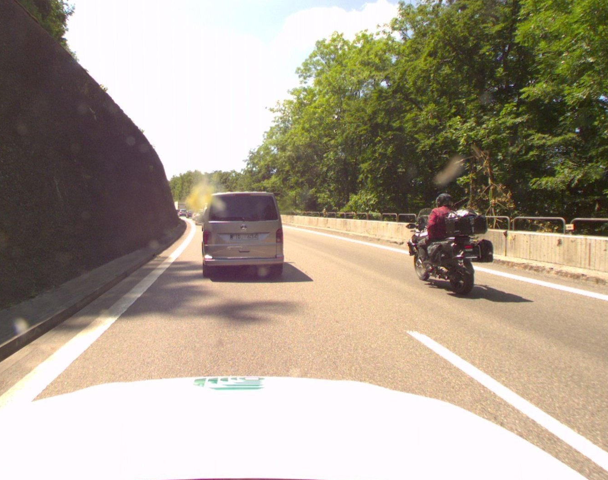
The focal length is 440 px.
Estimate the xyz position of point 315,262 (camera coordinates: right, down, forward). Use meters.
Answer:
(0.22, 0.63, 13.14)

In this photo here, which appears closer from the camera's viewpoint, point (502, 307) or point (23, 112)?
point (502, 307)

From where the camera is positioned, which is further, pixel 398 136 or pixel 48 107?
pixel 398 136

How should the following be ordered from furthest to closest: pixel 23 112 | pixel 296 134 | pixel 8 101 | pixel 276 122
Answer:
pixel 276 122 > pixel 296 134 > pixel 23 112 > pixel 8 101

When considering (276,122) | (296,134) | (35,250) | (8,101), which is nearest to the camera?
(35,250)

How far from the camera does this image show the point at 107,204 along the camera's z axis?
1290cm

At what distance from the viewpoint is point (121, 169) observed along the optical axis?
656 inches

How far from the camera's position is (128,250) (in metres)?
13.9

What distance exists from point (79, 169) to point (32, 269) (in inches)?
196

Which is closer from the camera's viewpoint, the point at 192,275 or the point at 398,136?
the point at 192,275

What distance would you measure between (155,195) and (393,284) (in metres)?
19.0

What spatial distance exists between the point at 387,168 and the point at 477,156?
1047cm

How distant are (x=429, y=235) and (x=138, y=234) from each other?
11322 mm

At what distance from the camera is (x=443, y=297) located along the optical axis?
816 centimetres

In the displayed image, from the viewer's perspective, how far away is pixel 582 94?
47.9 feet

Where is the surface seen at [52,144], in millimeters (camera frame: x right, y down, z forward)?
(-5982, -2230, 9503)

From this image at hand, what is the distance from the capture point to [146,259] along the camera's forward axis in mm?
12885

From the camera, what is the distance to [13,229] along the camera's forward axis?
658 centimetres

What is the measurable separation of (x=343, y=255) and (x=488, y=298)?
730cm

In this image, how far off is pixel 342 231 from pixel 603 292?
63.0 feet

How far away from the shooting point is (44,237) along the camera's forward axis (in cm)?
771

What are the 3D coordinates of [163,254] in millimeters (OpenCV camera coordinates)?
(-5100, 521, 15343)

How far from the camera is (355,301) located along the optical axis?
25.2 feet
